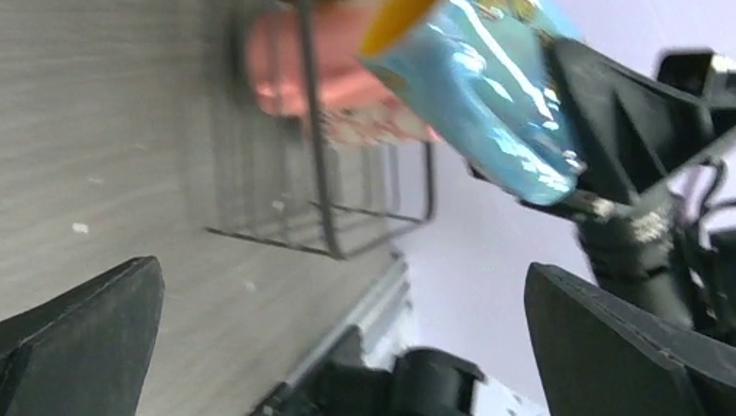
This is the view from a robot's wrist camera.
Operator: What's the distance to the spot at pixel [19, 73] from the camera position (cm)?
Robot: 30.6 centimeters.
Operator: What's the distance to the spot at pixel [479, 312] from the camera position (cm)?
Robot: 88.8 centimeters.
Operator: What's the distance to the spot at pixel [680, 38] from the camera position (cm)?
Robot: 71.1 centimeters.
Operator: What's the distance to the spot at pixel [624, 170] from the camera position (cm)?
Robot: 29.5 centimeters.
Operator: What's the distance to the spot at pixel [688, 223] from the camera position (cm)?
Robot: 38.0 centimeters.
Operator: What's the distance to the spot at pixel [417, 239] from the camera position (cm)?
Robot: 88.9 centimeters.
